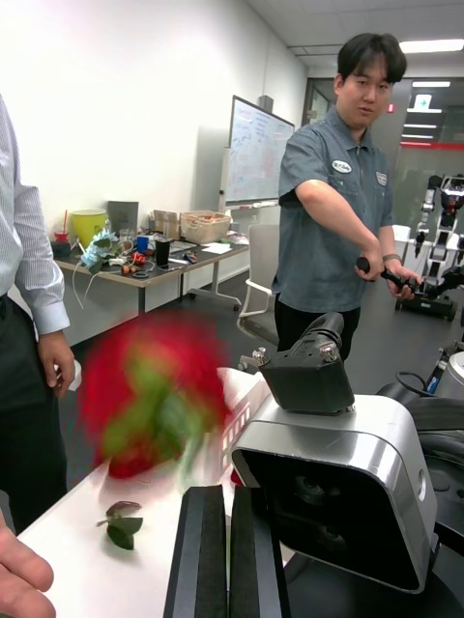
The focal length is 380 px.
> Figure out the depth difference between the point at (261, 35) and the closer point at (75, 217)
Give it in cm.
About 180 centimeters
> What's the distance from my viewpoint to the point at (398, 418), in cm?
About 9 centimeters
> Report the depth value at the point at (75, 548). Give it in cm.
About 53 centimeters
> Which is at a greater distance from the camera, the point at (218, 27) or the point at (420, 95)?
The point at (420, 95)
> Distance of the point at (220, 126) from camera < 200 centimeters?
No
> How far apart, point to point, are the point at (420, 95) and the point at (218, 27), in cm?
About 322 centimeters
